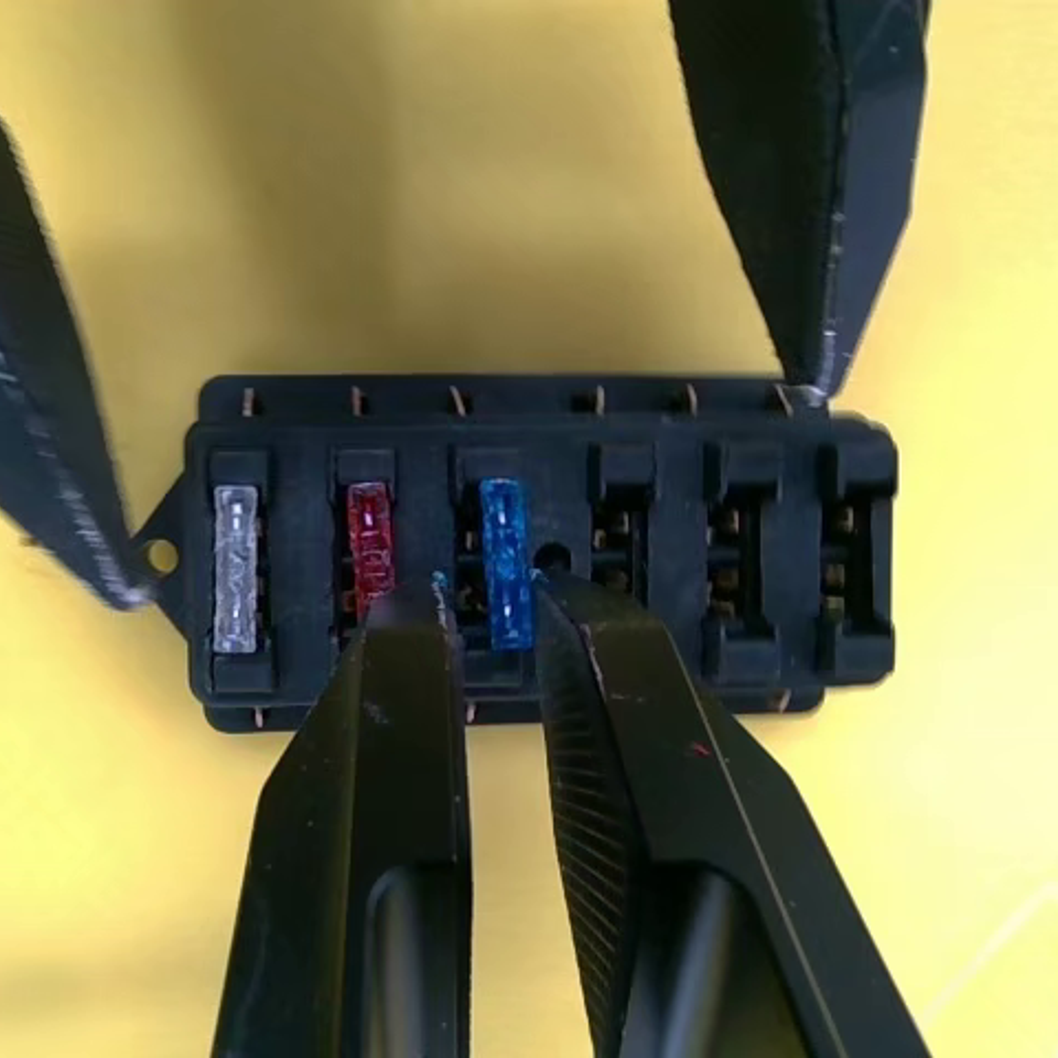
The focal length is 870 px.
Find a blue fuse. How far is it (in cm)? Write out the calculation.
Position in the image: (503, 497)
Edge pixels: (500, 478), (513, 649)
Span in pixels = √((513 − 500)² + (649 − 478)²) = 171 px
True span ≈ 2.2 cm
Distance from the camera = focal length × true span / span in pixels = 870 × 2.2 / 171 = 11.2 cm
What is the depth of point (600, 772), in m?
0.07
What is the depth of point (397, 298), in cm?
13.1
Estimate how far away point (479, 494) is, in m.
0.11
